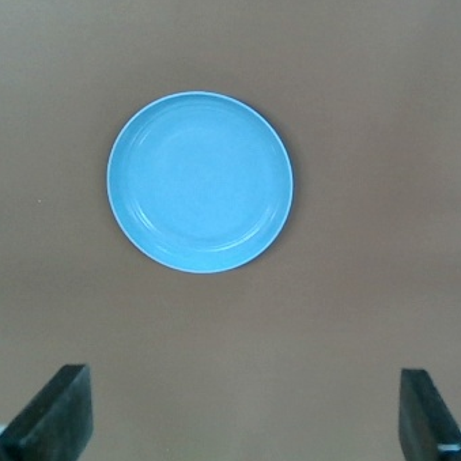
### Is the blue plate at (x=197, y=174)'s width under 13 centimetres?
nope

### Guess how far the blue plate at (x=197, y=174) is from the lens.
About 58.4 centimetres from the camera.

